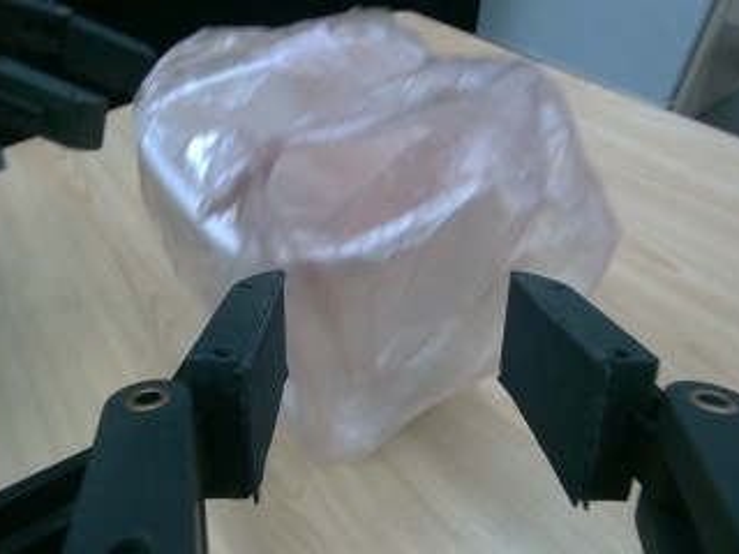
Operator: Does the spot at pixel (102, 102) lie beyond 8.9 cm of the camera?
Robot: Yes.
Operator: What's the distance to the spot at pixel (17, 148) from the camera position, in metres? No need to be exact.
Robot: About 0.47 m from the camera.
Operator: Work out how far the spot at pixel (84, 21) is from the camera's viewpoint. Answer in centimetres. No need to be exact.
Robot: Looks like 23 cm.
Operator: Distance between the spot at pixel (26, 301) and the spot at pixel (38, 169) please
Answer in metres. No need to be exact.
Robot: Looks like 0.17 m.
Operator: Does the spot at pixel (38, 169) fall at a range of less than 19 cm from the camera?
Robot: No.
